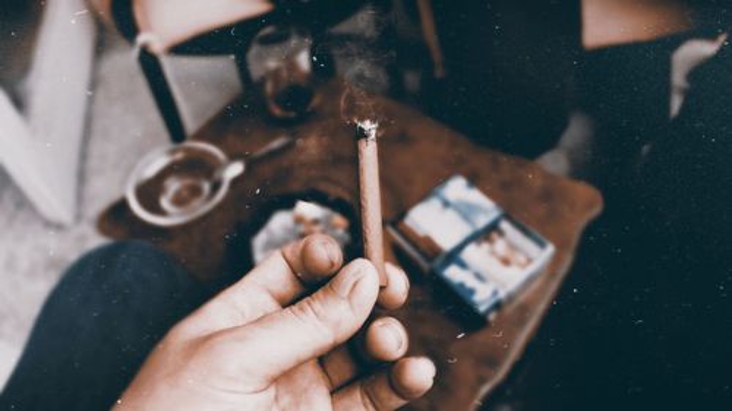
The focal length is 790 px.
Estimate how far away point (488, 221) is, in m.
0.500
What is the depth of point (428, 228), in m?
0.503
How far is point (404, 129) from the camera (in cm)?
55.5
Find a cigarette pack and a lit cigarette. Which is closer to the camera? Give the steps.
Cigarette pack: at (472, 244), depth: about 49.6 cm
Lit cigarette: at (371, 196), depth: about 36.1 cm
Depths: 36.1 < 49.6
Answer: lit cigarette
